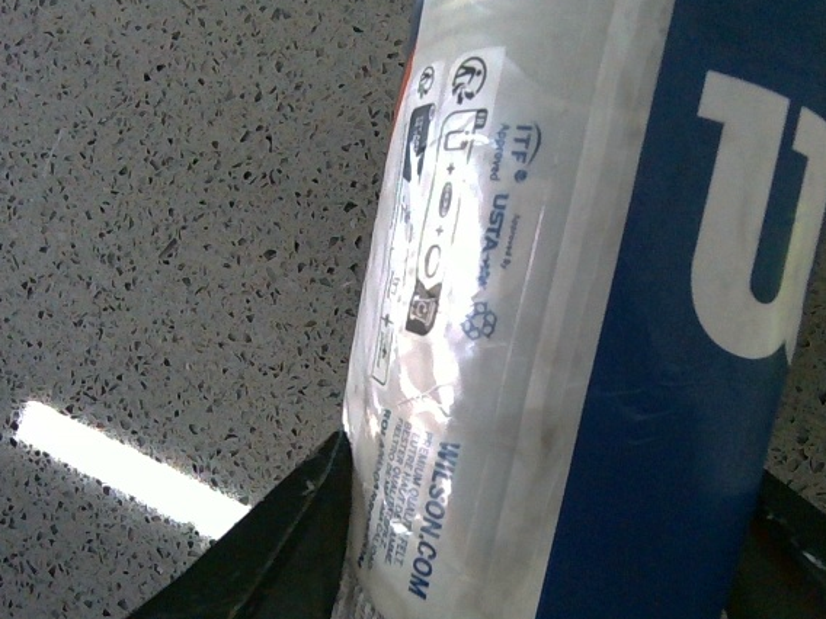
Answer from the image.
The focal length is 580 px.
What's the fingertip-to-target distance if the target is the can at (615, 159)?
5.4 cm
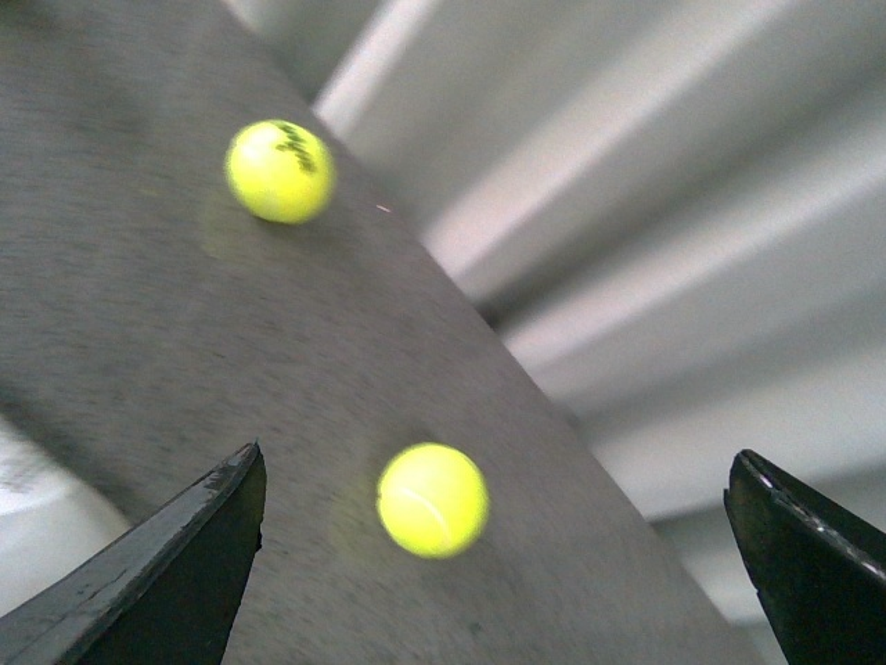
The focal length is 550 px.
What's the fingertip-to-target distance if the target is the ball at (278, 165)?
31.6 cm
